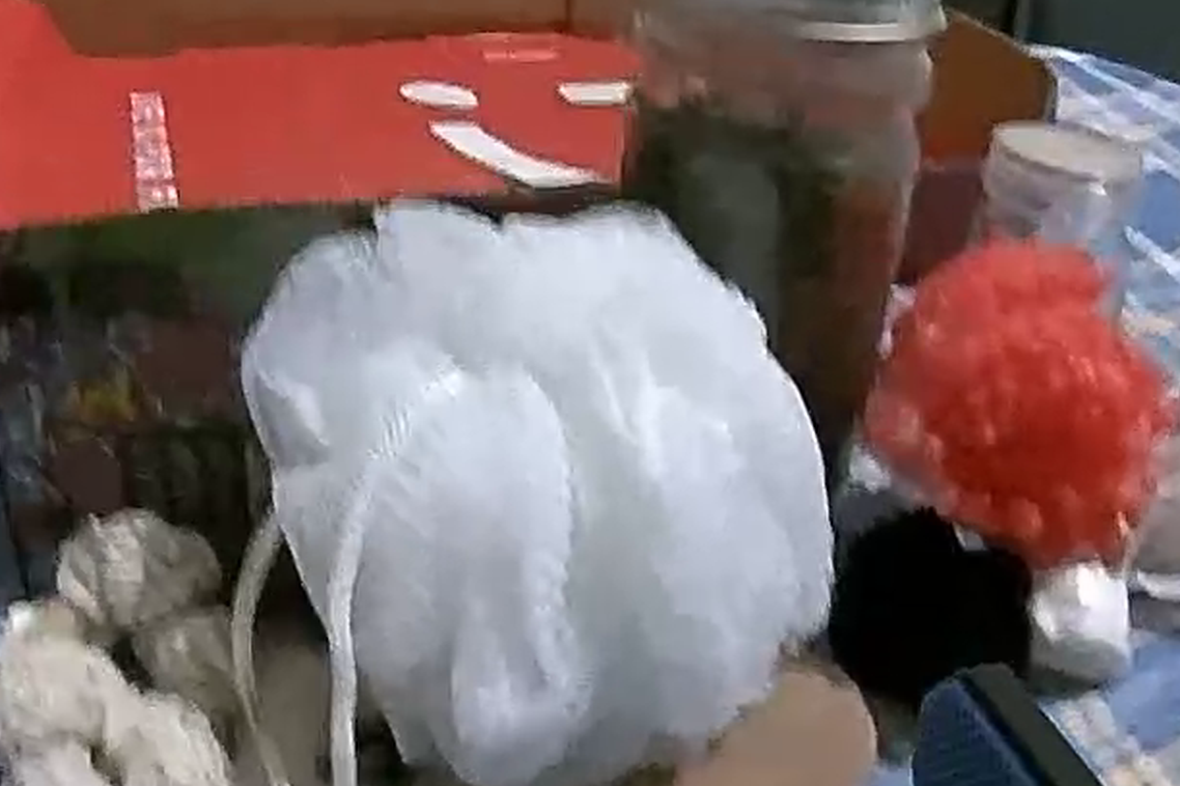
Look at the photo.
Reading the scene right to left like a line of text, which comes first, the knot or the pouf? the pouf
Is it true or false that the pouf lies on the side of the knot opposite the right? false
